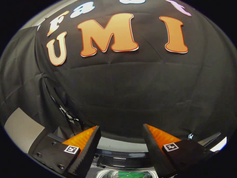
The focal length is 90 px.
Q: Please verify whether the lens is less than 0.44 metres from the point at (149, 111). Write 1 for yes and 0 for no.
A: 0
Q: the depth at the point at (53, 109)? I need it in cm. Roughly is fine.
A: 89 centimetres
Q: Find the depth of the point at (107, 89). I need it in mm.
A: 653 millimetres
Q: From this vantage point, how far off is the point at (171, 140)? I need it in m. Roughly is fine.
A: 0.07 metres
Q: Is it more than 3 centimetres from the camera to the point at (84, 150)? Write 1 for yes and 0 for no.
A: 1
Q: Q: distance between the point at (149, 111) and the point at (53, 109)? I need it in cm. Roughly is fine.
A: 114 centimetres
